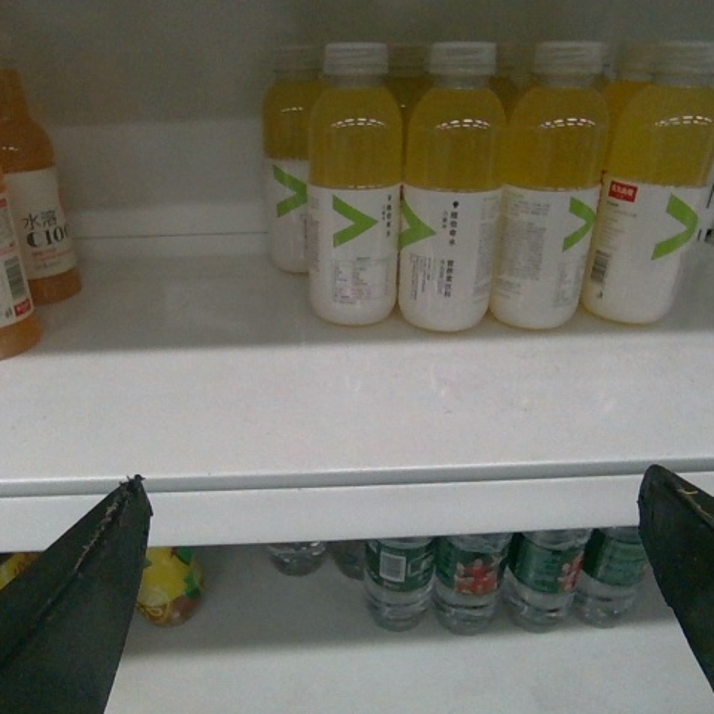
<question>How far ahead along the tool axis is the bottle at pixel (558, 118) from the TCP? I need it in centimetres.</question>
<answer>About 31.9 centimetres.</answer>
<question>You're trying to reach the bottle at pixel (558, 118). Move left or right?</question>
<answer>Right.</answer>
